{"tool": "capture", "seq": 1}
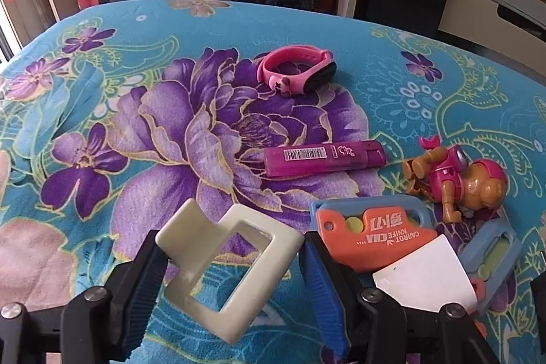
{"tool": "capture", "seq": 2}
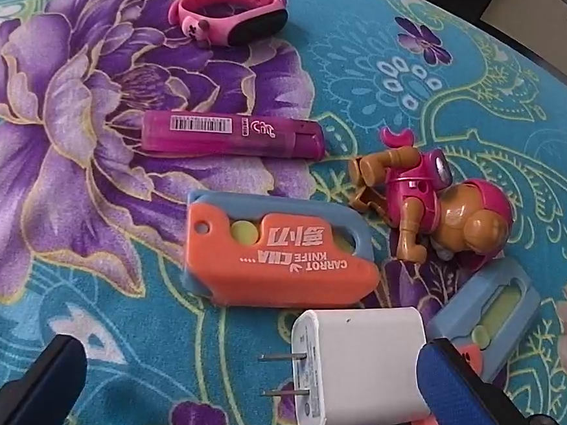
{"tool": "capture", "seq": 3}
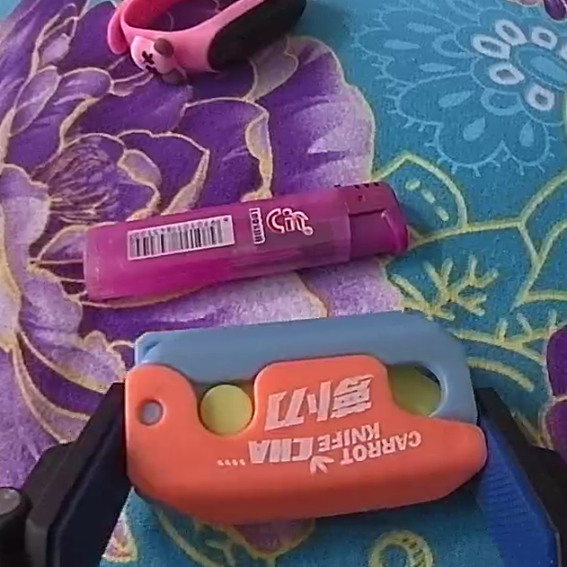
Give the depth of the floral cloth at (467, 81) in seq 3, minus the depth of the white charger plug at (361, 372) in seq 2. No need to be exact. 6 centimetres
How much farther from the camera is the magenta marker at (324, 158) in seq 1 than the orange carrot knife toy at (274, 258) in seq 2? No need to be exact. 5 centimetres
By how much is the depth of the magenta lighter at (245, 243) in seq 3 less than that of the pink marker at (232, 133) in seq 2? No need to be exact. 4 centimetres
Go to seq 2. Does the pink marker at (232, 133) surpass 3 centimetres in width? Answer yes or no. no
